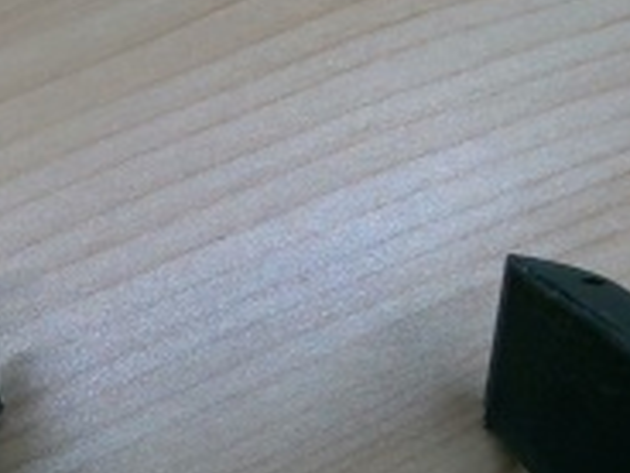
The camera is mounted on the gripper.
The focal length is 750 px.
Input: How much distance separates the camera from the point at <433, 323>?
A) 6.8 cm
B) 11.6 cm
Output: B
Input: When you look at this photo, can you tell me which of the two, the point at <385, 317> or the point at <518, 101>, is positioned farther away from the camera that took it?
A) the point at <385, 317>
B) the point at <518, 101>
Output: B
Input: Depth-wise, the point at <176, 83> or the point at <73, 303>: which comes first?
A) the point at <176, 83>
B) the point at <73, 303>
Output: B
Input: Tell me the distance between the point at <433, 323> and the point at <176, 83>.
A) 6.1 cm
B) 1.5 cm
C) 12.2 cm
D) 3.0 cm
Output: A
